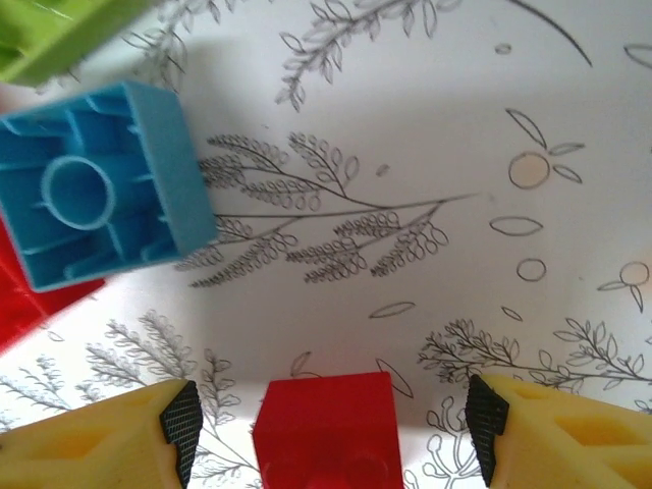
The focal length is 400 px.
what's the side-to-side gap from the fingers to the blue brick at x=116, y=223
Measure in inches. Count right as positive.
-1.6

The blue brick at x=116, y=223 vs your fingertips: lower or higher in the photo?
higher

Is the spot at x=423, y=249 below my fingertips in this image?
no

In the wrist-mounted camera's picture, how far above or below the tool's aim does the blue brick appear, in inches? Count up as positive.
1.7

